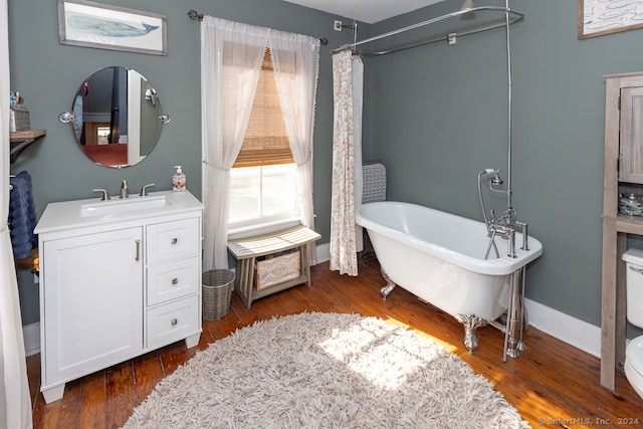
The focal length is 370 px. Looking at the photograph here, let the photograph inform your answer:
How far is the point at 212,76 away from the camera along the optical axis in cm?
280

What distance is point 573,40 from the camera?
2361 mm

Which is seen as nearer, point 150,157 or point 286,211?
point 150,157

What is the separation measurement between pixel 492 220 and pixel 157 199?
8.03 feet

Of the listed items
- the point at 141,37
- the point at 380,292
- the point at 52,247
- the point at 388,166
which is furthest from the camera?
the point at 388,166

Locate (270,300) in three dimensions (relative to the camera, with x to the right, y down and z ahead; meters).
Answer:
(-0.42, 0.72, 3.09)

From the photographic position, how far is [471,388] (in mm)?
2035

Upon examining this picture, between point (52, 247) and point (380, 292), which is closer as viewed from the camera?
point (52, 247)

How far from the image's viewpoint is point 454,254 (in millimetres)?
2271

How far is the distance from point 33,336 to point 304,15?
3.22 meters

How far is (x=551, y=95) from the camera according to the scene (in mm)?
2506

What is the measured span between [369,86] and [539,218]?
85.8 inches

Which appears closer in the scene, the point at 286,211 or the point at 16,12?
the point at 16,12

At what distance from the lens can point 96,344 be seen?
203cm

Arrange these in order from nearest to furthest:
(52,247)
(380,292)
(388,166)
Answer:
1. (52,247)
2. (380,292)
3. (388,166)

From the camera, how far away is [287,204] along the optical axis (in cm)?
362

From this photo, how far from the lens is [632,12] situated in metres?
2.09

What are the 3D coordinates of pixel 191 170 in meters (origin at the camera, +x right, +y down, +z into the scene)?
(-1.02, -0.35, 2.89)

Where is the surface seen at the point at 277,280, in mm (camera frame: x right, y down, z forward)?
(-369, 561, 3129)

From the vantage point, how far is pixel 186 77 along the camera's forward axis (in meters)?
2.75

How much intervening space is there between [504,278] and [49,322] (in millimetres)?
2565

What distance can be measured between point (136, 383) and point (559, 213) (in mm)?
2884

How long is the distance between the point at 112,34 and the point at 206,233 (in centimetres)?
151
